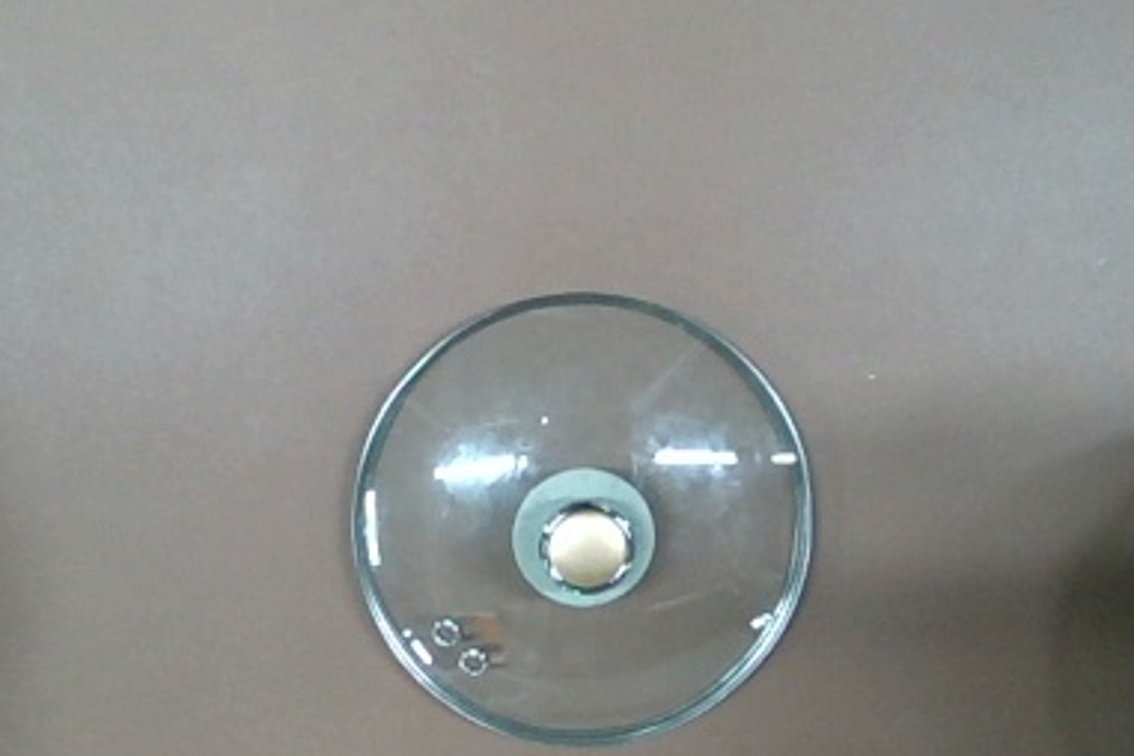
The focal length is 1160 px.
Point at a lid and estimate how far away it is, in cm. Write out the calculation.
Pixel: (584, 504)
Edge pixels: (355, 519), (811, 519)
Size in pixels = 811 - 355 = 456 px
True size ~ 23.9 cm
Distance from the camera = focal length * true size / size in pixels = 1160 * 23.9 / 456 = 60.8 cm
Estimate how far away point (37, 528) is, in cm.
62.0
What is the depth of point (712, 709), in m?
0.62
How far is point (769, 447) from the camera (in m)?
0.60
